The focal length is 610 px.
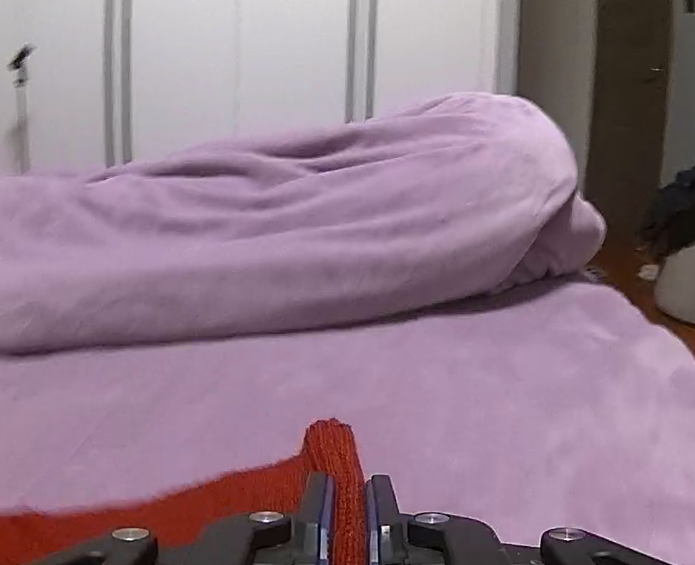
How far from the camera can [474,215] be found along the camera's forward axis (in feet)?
2.154

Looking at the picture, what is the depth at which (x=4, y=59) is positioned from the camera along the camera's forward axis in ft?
5.911

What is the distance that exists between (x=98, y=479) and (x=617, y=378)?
16.33 inches

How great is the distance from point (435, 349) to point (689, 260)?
1.736 meters

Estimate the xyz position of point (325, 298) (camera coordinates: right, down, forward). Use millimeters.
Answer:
(-21, 15, 598)

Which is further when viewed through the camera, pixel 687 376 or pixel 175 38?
pixel 175 38

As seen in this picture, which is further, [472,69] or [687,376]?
[472,69]

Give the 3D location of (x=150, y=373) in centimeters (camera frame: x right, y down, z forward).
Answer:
(-17.0, 7.6, 51.4)

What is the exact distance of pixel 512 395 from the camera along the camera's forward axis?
18.49 inches

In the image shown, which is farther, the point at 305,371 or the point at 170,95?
the point at 170,95

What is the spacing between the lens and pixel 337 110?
1.942 m

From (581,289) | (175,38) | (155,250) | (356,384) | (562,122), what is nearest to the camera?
(356,384)

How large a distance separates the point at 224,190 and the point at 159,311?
25.0cm

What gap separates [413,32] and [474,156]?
53.16 inches

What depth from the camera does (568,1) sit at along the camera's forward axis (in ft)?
10.829

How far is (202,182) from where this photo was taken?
800 millimetres

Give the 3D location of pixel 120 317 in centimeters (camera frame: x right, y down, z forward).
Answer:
(-21.4, 3.0, 55.9)

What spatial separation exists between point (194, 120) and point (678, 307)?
68.87 inches

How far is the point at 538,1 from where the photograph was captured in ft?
10.799

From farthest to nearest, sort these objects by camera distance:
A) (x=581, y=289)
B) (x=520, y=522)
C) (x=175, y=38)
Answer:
(x=175, y=38)
(x=581, y=289)
(x=520, y=522)

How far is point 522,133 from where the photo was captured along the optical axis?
74.2 centimetres

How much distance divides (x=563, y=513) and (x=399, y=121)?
1.881 feet

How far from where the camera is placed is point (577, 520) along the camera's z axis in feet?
1.055
